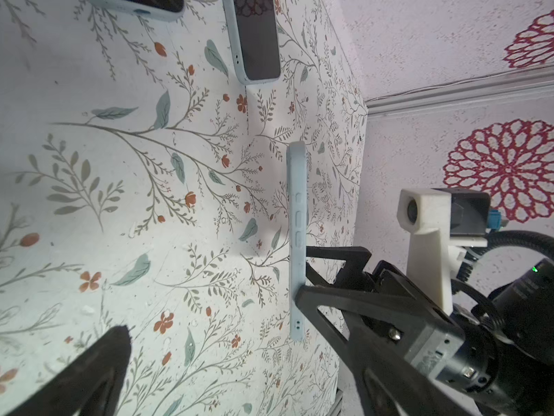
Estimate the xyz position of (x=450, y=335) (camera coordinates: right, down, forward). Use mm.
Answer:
(107, 75, 167)

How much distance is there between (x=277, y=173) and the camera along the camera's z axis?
30.3 cm

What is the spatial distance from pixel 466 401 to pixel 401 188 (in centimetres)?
42.2

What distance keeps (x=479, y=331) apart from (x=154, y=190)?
0.273 metres

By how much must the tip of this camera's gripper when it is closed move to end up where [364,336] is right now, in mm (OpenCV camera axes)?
(49, -4, 4)

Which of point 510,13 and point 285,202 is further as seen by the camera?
point 510,13

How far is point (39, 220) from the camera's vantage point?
0.104 meters

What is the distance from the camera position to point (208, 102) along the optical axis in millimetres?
196

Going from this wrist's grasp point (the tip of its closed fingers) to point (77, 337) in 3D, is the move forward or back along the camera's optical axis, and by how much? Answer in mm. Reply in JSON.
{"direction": "forward", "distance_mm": 29}

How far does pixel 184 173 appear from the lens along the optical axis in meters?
0.180

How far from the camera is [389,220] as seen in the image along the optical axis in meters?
0.681

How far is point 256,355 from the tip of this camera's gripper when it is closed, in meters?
0.233

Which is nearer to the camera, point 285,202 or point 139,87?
point 139,87

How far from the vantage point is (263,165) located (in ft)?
0.904

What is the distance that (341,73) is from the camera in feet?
1.580

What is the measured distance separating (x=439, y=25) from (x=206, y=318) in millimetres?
615

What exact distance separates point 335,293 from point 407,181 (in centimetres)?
59.3

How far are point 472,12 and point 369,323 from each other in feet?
1.789

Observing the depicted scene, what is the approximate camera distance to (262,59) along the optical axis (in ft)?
0.796

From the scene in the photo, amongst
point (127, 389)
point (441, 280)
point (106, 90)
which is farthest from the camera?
point (441, 280)

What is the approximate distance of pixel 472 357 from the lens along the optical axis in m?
0.203

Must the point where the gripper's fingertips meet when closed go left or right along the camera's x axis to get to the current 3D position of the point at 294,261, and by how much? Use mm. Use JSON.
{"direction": "right", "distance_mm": 27}

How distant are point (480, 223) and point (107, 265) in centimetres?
26.0

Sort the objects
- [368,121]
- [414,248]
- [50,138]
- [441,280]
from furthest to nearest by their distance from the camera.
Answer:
[368,121] → [414,248] → [441,280] → [50,138]

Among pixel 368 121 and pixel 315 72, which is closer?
pixel 315 72

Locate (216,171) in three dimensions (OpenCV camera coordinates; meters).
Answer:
(-0.058, -0.032, 0.210)

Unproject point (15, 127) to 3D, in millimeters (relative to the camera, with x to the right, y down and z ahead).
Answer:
(-127, -37, 93)
